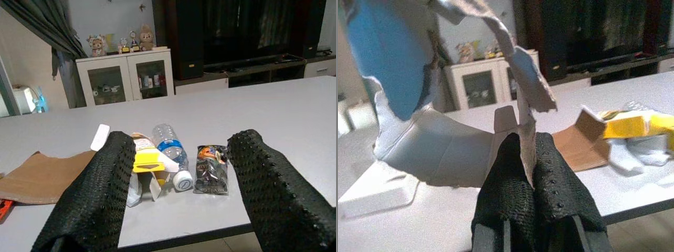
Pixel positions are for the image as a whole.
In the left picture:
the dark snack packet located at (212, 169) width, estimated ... 0.05 m.
